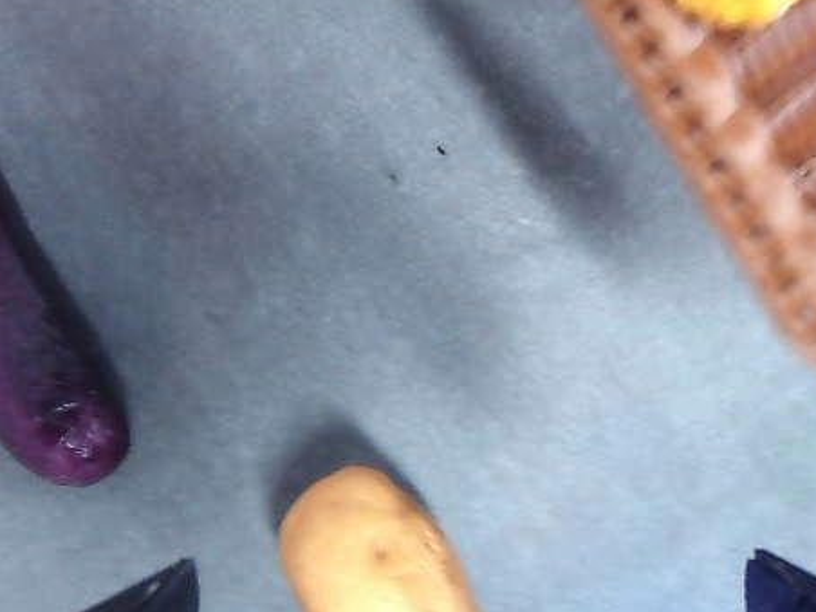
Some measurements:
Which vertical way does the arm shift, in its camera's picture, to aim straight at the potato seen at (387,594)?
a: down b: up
a: down
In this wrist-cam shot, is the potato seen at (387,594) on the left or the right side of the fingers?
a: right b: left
b: left
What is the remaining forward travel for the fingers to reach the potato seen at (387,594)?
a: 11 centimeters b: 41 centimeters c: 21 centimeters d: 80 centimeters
a: 11 centimeters
